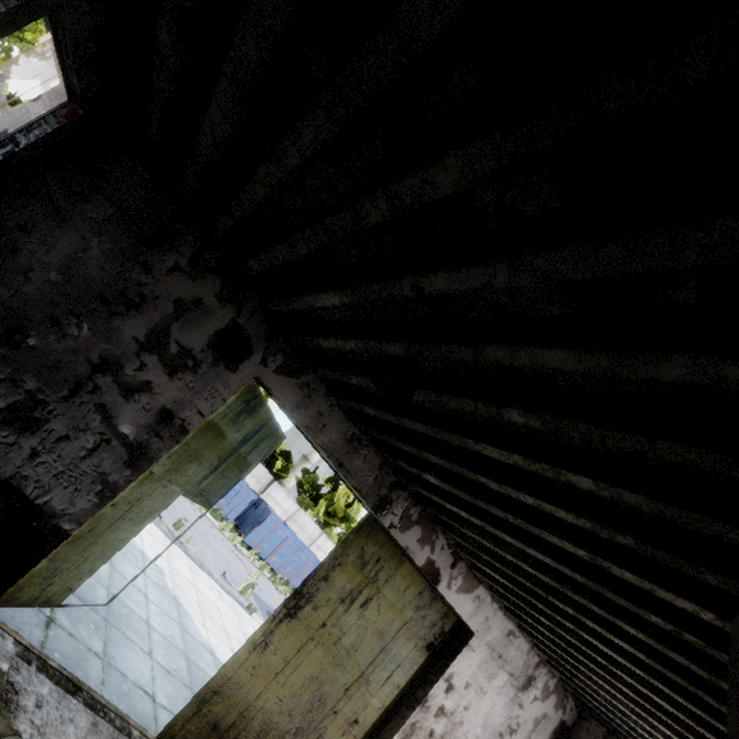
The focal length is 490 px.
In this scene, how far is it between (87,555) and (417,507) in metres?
4.49

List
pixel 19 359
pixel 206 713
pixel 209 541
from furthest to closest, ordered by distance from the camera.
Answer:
pixel 209 541
pixel 206 713
pixel 19 359

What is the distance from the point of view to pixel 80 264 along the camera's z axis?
16.8 feet

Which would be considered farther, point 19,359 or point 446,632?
point 446,632

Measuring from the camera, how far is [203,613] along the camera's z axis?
1207 centimetres

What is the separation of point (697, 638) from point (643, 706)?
139 inches

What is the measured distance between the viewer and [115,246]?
5247mm

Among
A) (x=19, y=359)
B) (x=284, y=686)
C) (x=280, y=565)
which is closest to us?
(x=19, y=359)

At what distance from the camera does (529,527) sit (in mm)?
4480

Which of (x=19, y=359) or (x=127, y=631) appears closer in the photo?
(x=19, y=359)

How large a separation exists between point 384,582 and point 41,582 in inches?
179

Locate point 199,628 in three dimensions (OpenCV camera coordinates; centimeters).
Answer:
(-385, 581, 1095)

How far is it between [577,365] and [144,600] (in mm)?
10034

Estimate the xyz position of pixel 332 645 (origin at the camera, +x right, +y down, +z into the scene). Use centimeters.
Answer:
(-56, 401, 719)

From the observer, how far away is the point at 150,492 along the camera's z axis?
6338mm

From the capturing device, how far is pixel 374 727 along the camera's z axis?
7.64m

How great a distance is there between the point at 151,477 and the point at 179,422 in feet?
3.23

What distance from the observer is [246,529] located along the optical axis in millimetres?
27434

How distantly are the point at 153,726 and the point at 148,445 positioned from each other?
4062mm

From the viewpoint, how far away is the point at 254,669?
6675 millimetres

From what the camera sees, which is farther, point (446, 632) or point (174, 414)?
point (446, 632)

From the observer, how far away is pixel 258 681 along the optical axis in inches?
265

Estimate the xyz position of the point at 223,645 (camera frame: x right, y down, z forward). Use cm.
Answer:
(-346, 648, 1151)
